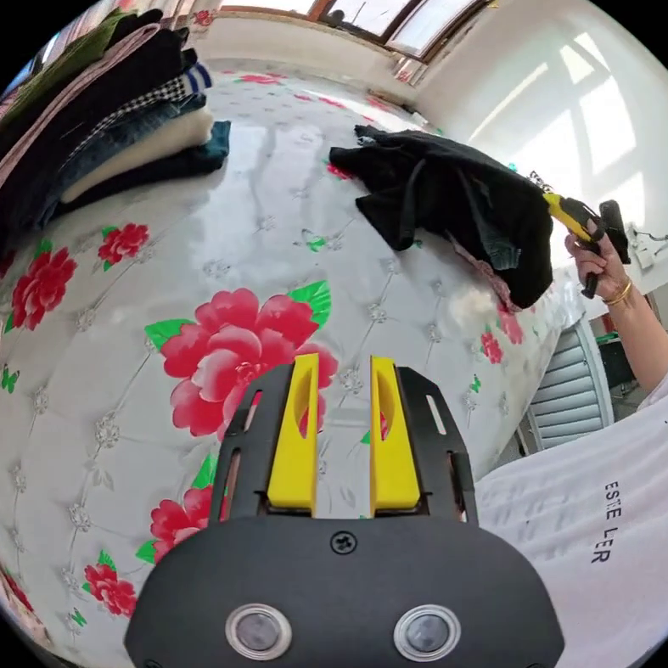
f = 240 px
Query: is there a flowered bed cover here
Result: Yes
